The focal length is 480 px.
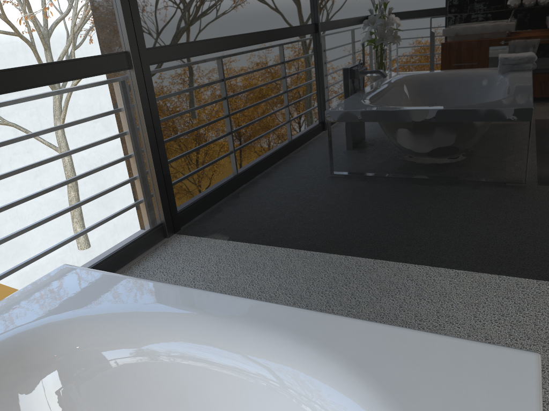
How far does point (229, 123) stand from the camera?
2.43m

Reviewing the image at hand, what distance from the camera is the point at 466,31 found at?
1.81 metres

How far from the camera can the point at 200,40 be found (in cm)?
233

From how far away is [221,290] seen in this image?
2222mm

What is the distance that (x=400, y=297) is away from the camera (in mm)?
2015

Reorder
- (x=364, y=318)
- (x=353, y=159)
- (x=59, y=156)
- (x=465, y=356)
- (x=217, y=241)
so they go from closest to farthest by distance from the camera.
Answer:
(x=465, y=356) < (x=364, y=318) < (x=353, y=159) < (x=217, y=241) < (x=59, y=156)

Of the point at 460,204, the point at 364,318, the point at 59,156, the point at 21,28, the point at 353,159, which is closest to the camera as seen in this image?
the point at 364,318

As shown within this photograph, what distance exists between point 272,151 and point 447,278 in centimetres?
102

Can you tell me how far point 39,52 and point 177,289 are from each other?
3217 mm

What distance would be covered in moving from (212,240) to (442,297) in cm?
133

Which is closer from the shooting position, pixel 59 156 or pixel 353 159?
pixel 353 159

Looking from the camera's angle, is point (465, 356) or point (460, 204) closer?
point (465, 356)

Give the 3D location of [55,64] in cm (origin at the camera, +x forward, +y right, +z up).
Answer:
(210, -97, 60)

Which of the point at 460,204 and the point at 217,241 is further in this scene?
the point at 217,241

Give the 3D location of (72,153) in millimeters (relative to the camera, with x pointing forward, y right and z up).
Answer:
(5698, -2426, 570)

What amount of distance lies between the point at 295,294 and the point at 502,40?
1314 millimetres

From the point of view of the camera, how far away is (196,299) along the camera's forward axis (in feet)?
4.01

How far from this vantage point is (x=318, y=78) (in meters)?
2.14

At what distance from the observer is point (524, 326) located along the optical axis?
5.78 ft

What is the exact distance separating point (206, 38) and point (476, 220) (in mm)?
1513

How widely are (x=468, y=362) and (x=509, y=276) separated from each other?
1341mm

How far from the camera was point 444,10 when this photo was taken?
1.82 m

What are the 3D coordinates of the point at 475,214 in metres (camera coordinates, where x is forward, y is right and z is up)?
(2.05, 0.86, -0.06)
